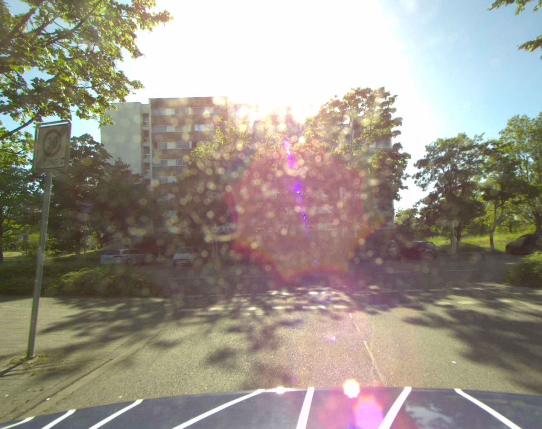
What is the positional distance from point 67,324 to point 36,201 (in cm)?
2744

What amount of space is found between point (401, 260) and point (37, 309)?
20029 mm

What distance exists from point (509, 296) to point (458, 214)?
21.4 m

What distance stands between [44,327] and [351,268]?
1382 cm

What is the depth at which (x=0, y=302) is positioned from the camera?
8.69 m

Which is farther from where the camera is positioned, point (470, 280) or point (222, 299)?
point (470, 280)

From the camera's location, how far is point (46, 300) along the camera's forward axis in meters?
9.00

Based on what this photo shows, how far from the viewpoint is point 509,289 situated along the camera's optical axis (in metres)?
7.54

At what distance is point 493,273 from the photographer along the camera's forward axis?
35.8 ft

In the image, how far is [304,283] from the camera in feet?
35.5

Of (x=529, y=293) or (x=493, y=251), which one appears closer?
(x=529, y=293)

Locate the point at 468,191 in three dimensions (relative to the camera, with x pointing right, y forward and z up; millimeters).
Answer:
(21018, 27976, 2491)

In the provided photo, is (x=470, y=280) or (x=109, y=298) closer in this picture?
(x=109, y=298)

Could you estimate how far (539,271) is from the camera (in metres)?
7.40

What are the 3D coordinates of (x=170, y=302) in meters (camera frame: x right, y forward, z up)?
(-2.83, 8.54, -2.56)

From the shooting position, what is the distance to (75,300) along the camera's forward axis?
8.77 metres

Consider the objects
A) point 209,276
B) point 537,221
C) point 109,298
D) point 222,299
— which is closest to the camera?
point 222,299

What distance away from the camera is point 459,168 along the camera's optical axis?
30.6 metres

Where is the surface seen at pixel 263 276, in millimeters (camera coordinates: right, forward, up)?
(-262, 13764, -3007)

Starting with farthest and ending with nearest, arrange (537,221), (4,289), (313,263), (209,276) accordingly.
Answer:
(537,221) > (313,263) > (209,276) > (4,289)

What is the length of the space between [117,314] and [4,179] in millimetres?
28858

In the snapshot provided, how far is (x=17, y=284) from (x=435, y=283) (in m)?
13.3

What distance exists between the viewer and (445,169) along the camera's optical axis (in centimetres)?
3022
